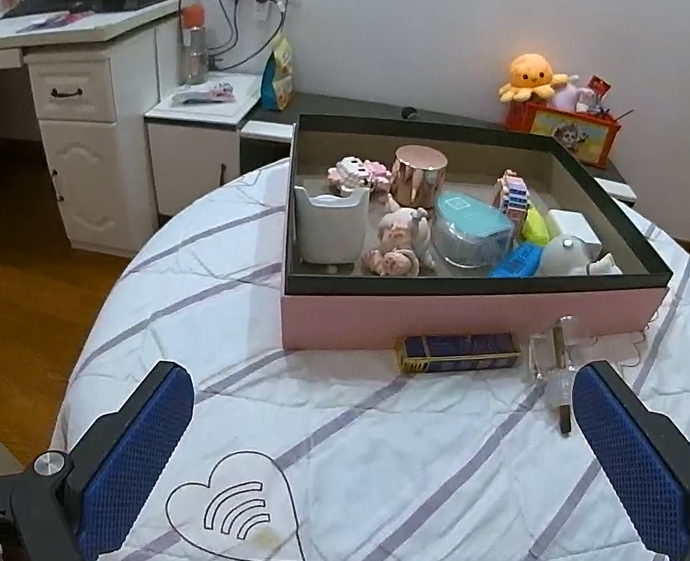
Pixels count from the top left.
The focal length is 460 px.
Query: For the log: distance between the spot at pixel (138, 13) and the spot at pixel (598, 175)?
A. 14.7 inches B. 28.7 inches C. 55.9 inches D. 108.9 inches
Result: C
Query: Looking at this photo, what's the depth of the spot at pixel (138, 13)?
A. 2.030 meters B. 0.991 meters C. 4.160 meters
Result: B
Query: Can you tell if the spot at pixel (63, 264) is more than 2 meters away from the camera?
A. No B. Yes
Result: A
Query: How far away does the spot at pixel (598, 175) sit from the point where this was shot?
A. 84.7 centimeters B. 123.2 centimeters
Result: B
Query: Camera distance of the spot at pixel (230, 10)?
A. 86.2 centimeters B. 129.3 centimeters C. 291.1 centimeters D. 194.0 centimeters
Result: B
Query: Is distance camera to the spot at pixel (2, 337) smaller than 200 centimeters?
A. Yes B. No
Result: A
